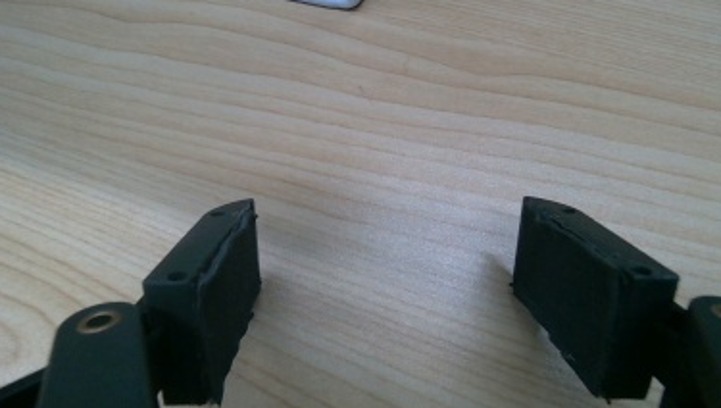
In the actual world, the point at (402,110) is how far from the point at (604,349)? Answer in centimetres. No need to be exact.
Close to 9 cm.
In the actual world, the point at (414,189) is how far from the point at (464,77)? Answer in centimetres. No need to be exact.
Close to 5 cm.
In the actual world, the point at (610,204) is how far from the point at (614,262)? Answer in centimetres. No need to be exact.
Close to 6 cm.
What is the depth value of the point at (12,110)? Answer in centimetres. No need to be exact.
Depth: 13 cm.
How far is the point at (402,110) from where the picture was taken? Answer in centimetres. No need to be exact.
Approximately 14 cm.
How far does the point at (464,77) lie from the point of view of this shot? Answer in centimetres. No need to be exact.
Depth: 14 cm.
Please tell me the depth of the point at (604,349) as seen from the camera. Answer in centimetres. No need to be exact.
7 cm, roughly.
